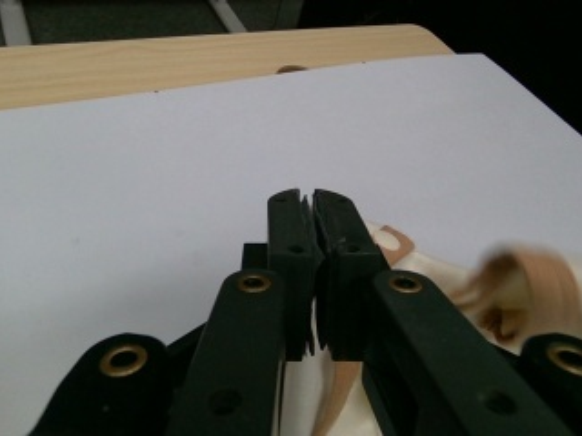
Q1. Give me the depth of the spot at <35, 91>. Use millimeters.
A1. Approximately 284 millimeters

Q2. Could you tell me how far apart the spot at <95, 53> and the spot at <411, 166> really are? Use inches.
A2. Approximately 11.0 inches

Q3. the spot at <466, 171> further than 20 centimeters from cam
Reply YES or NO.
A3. YES

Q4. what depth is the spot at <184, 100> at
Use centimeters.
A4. Approximately 29.3 centimeters

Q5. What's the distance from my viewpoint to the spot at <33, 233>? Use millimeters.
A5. Approximately 203 millimeters

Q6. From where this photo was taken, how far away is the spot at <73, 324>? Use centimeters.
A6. Approximately 18.2 centimeters

